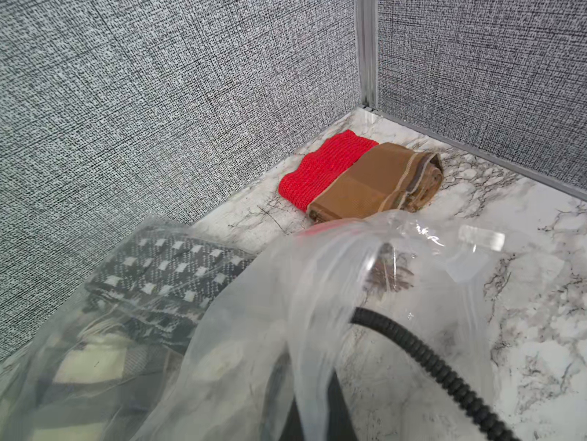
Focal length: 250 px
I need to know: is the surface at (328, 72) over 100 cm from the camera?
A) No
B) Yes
A) No
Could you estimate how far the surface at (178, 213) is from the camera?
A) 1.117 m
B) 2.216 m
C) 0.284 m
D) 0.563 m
D) 0.563 m
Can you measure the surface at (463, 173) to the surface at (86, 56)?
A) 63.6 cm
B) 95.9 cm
A) 63.6 cm
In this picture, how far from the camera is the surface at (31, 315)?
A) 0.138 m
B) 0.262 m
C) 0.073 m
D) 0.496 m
D) 0.496 m
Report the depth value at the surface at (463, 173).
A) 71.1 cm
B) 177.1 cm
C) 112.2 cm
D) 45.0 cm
D) 45.0 cm
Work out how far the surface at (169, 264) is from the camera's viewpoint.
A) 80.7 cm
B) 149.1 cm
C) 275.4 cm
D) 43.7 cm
D) 43.7 cm
